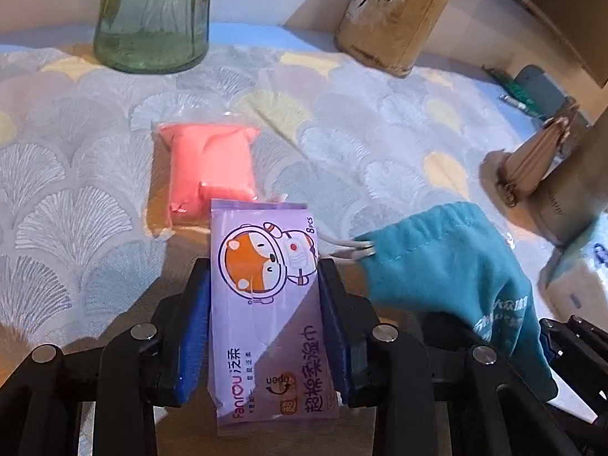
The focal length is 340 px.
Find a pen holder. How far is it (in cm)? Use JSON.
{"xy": [393, 26], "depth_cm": 29.2}
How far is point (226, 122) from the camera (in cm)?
20.7
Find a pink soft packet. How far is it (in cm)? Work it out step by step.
Position in the image: (209, 169)
Opposite edges: (170, 174), (252, 168)
Size in the image = √((252 - 170)² + (174 - 168)²) = 82 px
Real size ≈ 3.7 cm
Depth = focal length × real size / size in the image = 340 × 3.7 / 82 = 15.3 cm
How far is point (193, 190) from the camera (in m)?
0.142
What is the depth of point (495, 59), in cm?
53.6
